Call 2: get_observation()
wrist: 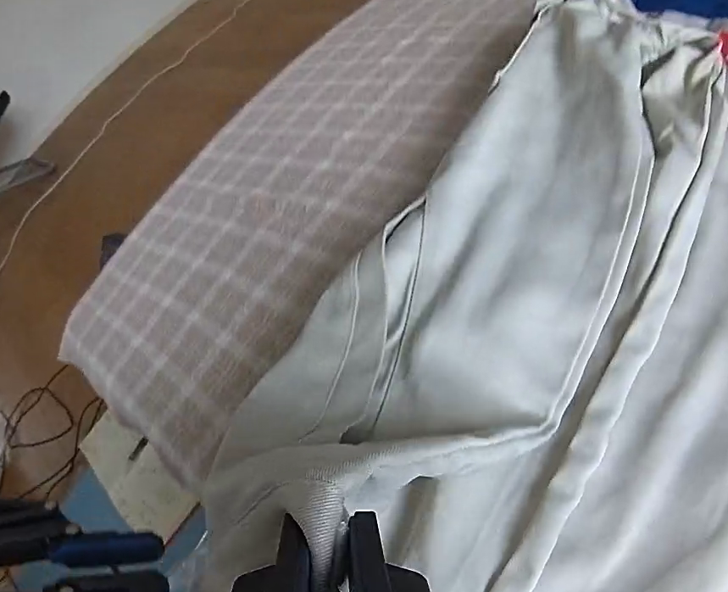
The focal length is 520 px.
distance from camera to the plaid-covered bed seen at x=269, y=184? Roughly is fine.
16 inches.
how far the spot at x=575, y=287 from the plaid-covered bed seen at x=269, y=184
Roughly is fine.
Best guess: 10 inches.
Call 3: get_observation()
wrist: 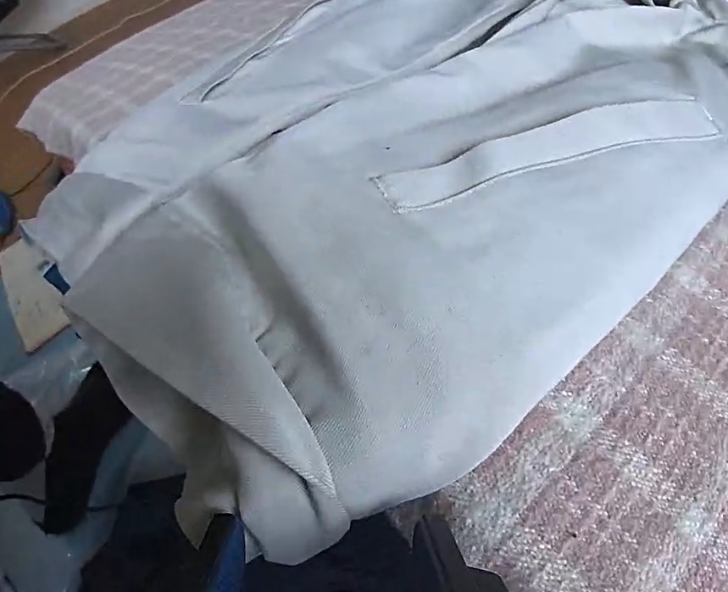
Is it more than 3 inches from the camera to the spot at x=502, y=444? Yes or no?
Yes
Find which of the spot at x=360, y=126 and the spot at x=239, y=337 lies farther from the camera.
My answer is the spot at x=360, y=126.
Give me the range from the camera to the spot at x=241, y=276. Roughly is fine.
It's 6 inches away.
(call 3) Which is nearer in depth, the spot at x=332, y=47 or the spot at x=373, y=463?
The spot at x=373, y=463 sits closer.
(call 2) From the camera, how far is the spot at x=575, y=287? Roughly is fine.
I'd say 9 inches.
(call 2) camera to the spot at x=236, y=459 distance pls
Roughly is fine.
Estimated at 9 inches.
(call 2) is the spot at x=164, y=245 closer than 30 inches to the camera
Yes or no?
Yes
